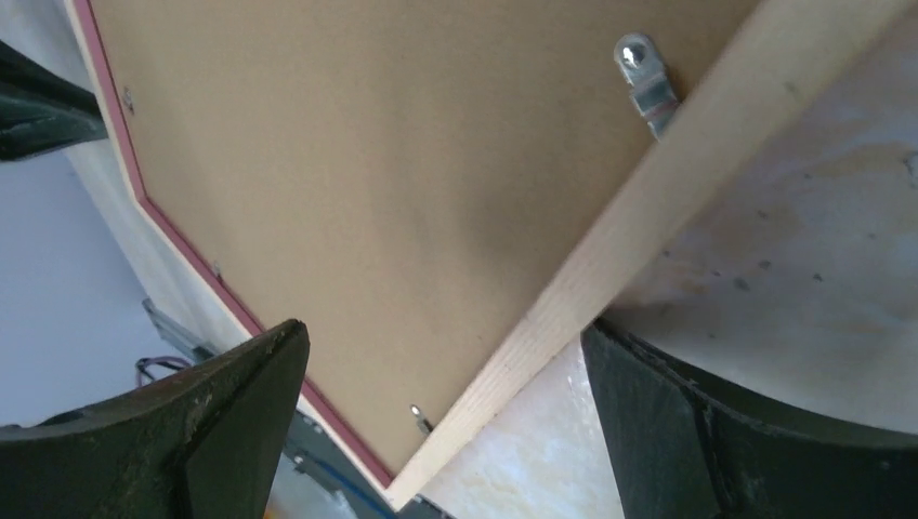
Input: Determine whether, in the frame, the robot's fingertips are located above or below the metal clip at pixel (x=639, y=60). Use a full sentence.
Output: In the frame, the robot's fingertips are below the metal clip at pixel (x=639, y=60).
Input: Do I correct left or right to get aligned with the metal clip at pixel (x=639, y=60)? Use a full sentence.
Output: Relative to the end effector, the metal clip at pixel (x=639, y=60) falls on the right.
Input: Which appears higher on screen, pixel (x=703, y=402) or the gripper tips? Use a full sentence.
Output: In the picture, the gripper tips appear higher than pixel (x=703, y=402).
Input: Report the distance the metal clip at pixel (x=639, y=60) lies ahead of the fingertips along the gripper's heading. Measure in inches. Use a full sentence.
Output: Moving straight along its axis, the tool tip reaches the level of the metal clip at pixel (x=639, y=60) after 0.7 in.
